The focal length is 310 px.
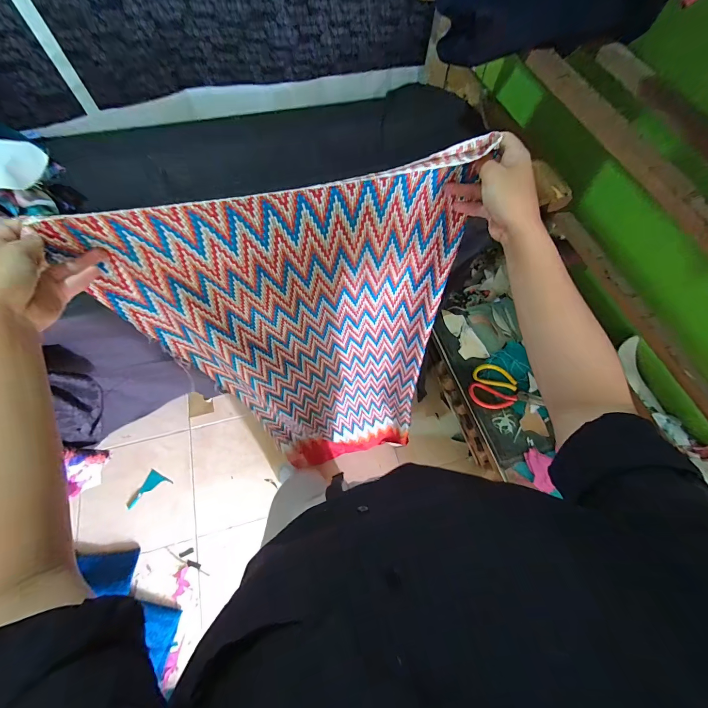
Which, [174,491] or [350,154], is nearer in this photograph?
[350,154]

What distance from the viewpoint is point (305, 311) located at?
1.807 feet

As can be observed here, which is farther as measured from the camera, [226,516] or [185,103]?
[226,516]

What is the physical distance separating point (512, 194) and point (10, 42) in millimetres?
1053

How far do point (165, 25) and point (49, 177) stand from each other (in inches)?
19.33

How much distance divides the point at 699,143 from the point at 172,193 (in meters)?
0.971

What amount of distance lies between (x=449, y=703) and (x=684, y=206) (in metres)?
0.592

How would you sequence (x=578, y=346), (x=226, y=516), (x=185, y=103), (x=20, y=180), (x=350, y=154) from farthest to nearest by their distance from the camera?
(x=226, y=516), (x=185, y=103), (x=350, y=154), (x=20, y=180), (x=578, y=346)

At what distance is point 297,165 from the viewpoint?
0.730 m

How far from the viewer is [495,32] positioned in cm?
56.9

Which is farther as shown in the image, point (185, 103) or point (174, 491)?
point (174, 491)

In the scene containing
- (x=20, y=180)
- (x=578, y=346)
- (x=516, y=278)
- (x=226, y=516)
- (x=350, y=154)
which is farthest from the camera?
(x=226, y=516)

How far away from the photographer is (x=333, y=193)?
0.352 metres

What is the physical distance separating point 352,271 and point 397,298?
0.475 feet

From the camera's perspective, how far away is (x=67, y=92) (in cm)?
74.1

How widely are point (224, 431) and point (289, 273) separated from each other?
107.7cm

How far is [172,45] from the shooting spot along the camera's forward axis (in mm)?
763

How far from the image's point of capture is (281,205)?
0.349 meters

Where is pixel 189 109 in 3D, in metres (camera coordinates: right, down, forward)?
(-0.458, -0.680, 0.870)

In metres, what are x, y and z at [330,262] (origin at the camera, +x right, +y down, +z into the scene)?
(-0.033, -0.132, 0.452)

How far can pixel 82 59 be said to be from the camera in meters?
0.713

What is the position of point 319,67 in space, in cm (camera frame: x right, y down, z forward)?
(-9.5, -80.0, 87.3)

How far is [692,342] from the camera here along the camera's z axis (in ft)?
2.316
